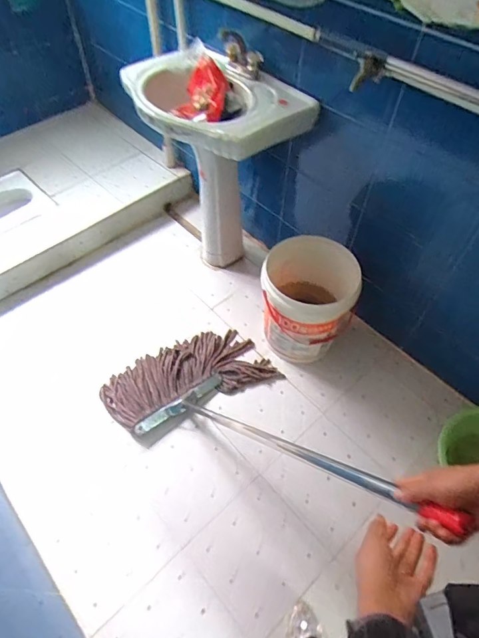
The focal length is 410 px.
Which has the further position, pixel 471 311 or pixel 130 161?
pixel 130 161

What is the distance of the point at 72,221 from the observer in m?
1.973

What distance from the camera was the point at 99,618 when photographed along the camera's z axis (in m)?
1.078

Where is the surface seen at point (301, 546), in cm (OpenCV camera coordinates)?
(17.7, 65.5, 116.4)

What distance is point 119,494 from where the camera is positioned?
1.246 metres

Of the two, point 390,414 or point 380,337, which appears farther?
point 380,337

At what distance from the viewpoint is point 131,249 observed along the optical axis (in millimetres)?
1921

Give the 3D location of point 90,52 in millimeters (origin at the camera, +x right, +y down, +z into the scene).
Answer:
(-872, -1560, 2366)

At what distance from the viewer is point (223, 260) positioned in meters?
1.794

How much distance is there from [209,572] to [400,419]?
77.7cm

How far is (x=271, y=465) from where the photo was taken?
130.5cm

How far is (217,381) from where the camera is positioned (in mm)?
1438

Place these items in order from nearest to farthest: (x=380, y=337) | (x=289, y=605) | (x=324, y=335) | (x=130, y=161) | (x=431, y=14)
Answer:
(x=431, y=14) < (x=289, y=605) < (x=324, y=335) < (x=380, y=337) < (x=130, y=161)

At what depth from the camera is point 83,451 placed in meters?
1.354

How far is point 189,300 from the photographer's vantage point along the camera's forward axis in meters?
1.709

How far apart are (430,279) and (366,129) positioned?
51.3 centimetres

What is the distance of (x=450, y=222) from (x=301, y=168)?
55.2 cm

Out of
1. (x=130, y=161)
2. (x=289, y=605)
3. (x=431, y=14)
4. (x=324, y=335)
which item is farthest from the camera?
(x=130, y=161)

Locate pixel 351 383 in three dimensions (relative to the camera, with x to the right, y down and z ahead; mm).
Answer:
(407, 236, 1472)

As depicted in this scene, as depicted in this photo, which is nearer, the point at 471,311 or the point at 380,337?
the point at 471,311

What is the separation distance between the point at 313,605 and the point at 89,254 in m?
1.634

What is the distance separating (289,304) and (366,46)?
701 millimetres

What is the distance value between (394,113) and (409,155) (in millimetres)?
126
